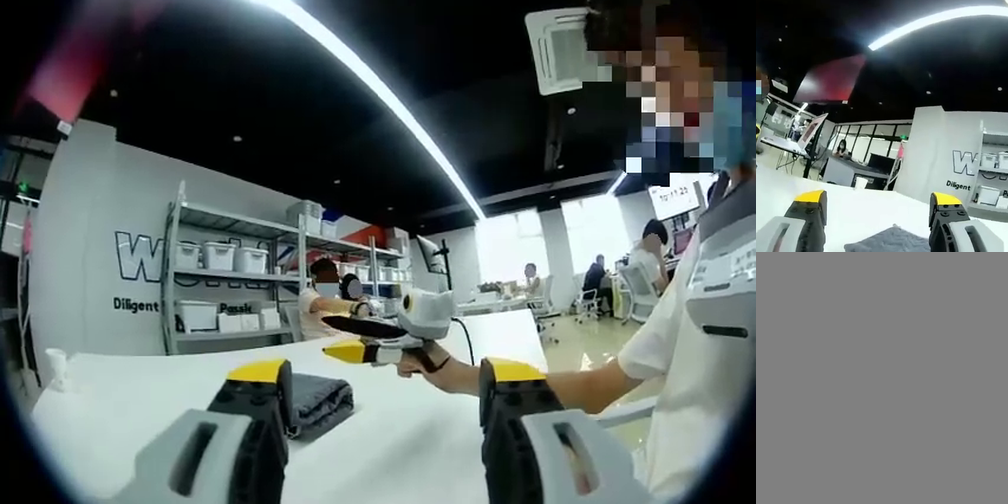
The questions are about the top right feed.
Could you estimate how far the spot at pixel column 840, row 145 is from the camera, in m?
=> It's 3.223 meters away.
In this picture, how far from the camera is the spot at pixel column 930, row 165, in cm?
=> It's roughly 241.7 centimeters from the lens.
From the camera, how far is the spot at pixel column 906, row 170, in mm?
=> Roughly 2658 millimeters from the viewpoint.
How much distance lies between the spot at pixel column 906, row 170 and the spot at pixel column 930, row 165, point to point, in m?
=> I get 0.579 meters.
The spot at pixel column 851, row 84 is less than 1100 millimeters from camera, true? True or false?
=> True.
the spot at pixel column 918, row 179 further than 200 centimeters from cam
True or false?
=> True.
